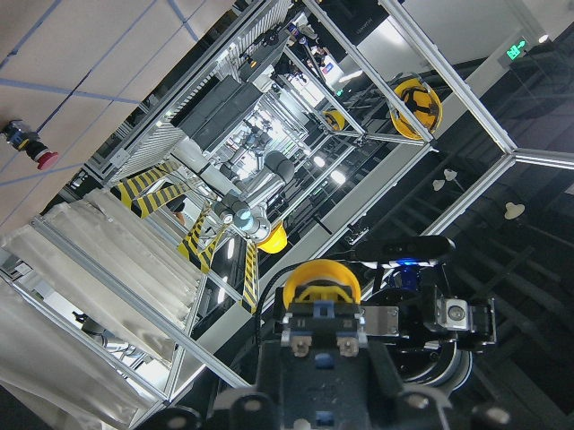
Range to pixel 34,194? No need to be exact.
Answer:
1.07 m
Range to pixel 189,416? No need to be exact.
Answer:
0.11 m
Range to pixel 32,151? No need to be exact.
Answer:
0.66 m
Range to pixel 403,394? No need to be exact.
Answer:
0.12 m
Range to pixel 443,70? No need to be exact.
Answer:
1.21 m
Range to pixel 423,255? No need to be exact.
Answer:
0.35 m
